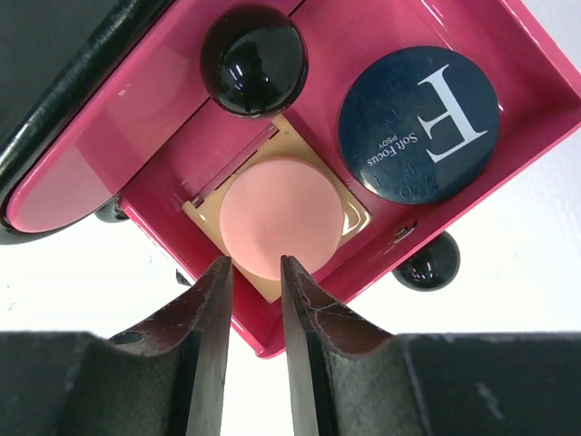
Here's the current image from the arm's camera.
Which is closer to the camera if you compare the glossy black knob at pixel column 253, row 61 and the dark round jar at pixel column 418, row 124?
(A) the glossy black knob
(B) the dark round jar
(A)
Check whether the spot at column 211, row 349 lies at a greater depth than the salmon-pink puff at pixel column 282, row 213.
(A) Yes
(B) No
(B)
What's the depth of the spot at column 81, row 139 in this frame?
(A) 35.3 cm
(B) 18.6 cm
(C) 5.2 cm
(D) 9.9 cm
(D)
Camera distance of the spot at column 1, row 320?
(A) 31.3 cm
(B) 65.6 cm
(A)
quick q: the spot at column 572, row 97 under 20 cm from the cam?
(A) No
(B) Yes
(B)
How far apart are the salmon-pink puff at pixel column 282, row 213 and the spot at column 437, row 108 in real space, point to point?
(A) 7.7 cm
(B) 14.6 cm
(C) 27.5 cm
(A)
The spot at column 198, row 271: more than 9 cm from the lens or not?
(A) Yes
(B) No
(A)
